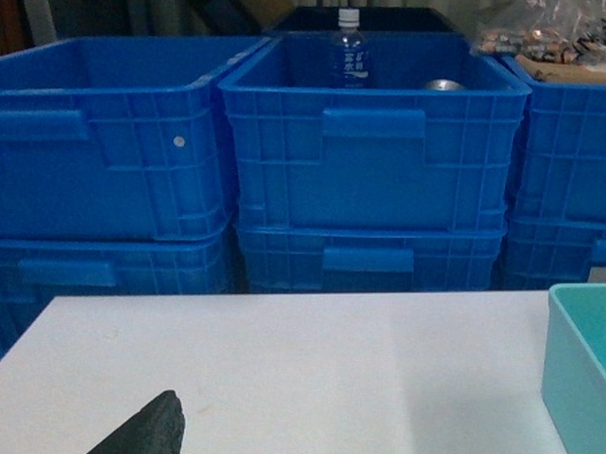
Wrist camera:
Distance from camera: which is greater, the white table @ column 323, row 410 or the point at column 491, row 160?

the point at column 491, row 160

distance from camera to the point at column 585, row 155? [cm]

58.7 centimetres

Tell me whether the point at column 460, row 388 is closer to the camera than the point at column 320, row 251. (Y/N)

Y

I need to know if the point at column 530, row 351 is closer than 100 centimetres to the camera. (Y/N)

Y

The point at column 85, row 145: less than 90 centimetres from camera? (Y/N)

Y

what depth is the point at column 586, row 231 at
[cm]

61.8 centimetres

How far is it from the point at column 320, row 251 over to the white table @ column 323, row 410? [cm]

22.8 centimetres

